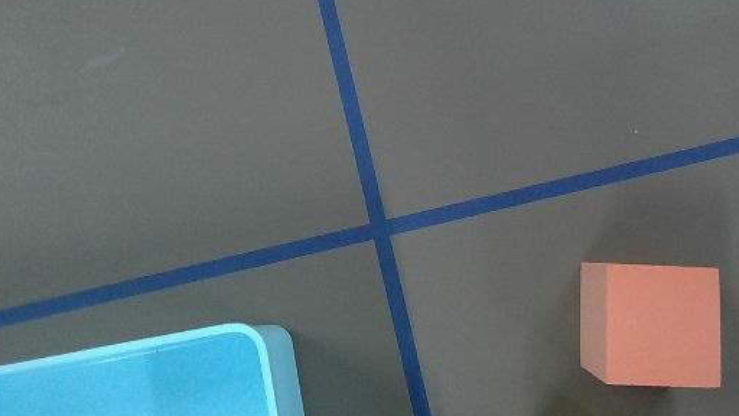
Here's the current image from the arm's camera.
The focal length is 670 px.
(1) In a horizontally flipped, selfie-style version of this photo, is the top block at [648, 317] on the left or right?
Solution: Left
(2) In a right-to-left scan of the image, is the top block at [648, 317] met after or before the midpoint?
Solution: Before
